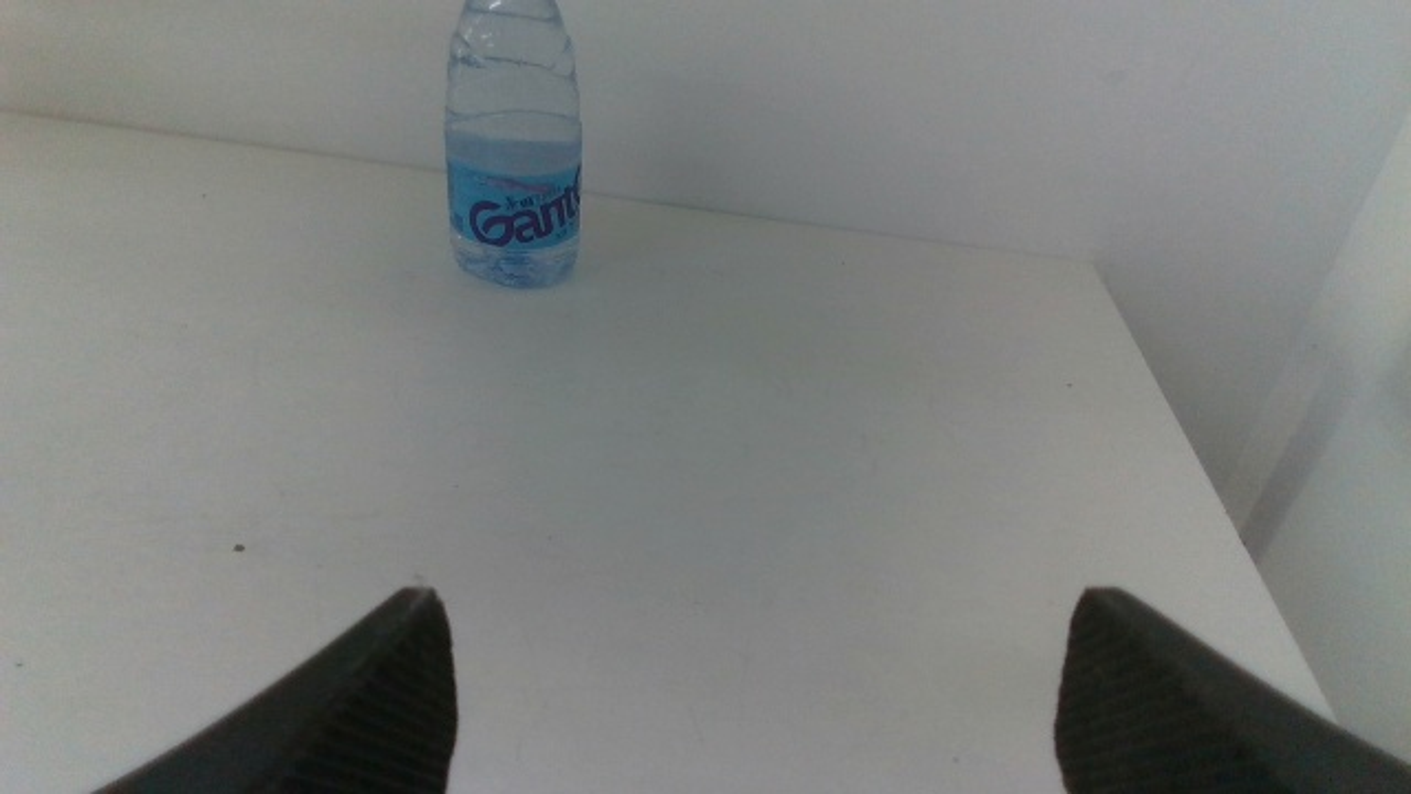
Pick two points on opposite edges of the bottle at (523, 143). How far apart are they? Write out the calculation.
Physical span ≈ 6.4 cm
Edge pixels: (446, 143), (580, 143)
Apparent span = 580 − 446 = 134 px
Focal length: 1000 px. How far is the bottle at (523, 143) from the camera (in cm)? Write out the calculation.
Distance = focal length × physical span / apparent span = 1000 × 6.4 / 134 = 47.8 cm
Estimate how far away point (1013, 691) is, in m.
0.324
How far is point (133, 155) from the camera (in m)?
0.588
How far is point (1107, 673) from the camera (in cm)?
10.6
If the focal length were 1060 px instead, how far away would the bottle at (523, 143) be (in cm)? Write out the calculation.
Distance = focal length × physical span / apparent span = 1060 × 6.4 / 134 = 50.6 cm
